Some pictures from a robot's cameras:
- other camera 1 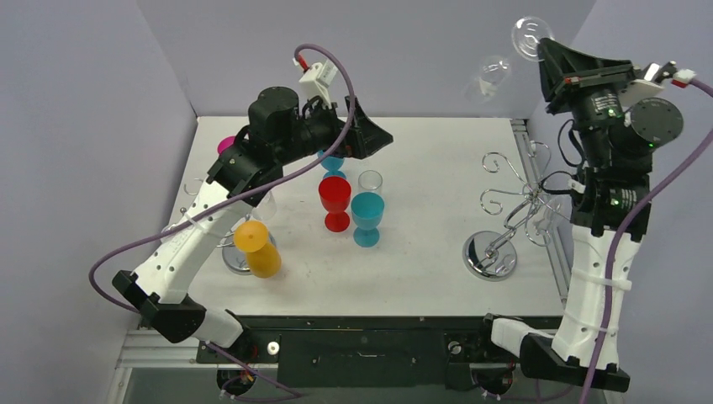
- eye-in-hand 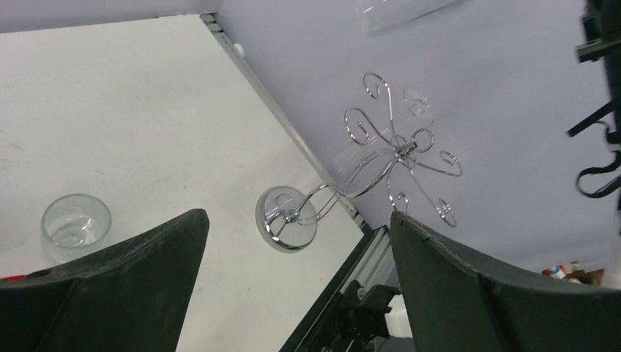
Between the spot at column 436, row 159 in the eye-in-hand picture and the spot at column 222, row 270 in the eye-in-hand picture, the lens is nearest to the spot at column 222, row 270 in the eye-in-hand picture.
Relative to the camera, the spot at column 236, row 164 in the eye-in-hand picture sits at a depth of 67.4 cm.
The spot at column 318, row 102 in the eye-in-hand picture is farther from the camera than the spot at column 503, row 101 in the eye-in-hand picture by 21.0 cm.
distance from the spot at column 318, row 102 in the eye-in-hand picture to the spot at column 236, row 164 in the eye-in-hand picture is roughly 28.4 cm
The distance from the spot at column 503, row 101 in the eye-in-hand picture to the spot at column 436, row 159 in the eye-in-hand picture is 18.0 cm.
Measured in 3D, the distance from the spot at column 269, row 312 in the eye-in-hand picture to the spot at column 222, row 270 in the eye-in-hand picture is 11.8 cm.
